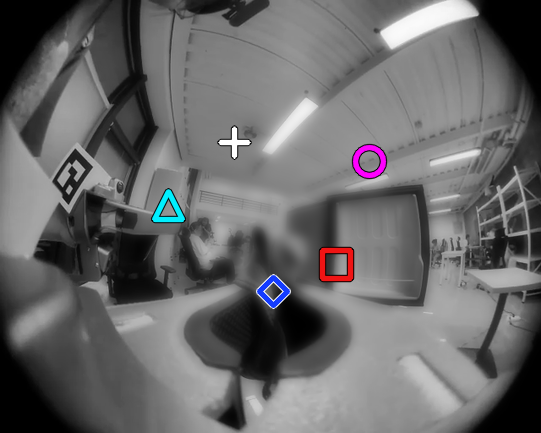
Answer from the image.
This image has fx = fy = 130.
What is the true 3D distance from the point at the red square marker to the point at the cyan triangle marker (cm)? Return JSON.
{"answer_cm": 198}
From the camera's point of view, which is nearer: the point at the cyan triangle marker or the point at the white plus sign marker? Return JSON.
{"answer": "point at the cyan triangle marker"}
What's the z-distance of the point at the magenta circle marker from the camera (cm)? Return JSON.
{"answer_cm": 237}
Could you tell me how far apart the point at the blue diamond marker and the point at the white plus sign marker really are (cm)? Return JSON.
{"answer_cm": 286}
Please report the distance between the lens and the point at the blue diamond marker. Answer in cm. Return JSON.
{"answer_cm": 9}
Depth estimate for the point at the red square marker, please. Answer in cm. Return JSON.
{"answer_cm": 47}
